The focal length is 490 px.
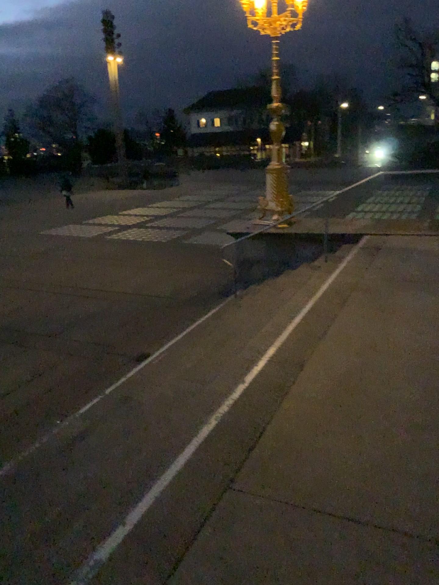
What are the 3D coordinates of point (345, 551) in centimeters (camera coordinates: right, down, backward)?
(48, 100, -185)

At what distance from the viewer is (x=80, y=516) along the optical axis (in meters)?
2.31

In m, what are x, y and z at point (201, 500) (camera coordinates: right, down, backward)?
(-0.08, 0.95, -2.15)

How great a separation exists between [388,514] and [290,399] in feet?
3.28

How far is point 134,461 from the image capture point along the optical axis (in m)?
2.73

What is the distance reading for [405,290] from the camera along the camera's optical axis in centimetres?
466

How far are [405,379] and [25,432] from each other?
354 cm

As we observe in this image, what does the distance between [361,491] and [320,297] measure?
9.05 feet

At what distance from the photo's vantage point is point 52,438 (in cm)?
406

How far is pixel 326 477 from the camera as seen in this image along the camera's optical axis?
224 centimetres

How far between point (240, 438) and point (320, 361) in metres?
1.06

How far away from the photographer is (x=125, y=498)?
2312mm

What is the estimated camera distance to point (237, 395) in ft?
9.88

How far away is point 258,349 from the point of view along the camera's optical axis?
3840 millimetres

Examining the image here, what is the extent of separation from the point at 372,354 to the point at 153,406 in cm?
163

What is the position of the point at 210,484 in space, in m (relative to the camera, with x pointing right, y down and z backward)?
(-0.04, 0.92, -2.25)

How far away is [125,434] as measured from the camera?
3.27m
